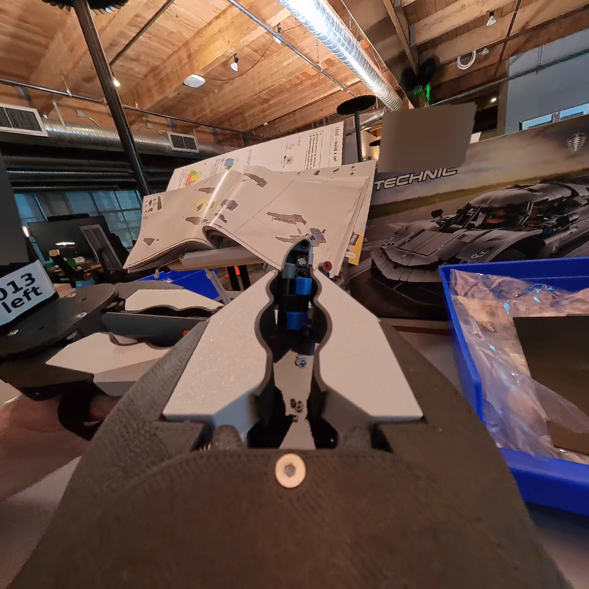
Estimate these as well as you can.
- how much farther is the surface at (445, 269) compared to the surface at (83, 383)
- 26.4 centimetres.
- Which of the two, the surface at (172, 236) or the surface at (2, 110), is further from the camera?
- The surface at (2, 110).
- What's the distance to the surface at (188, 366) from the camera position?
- 7.5 centimetres.
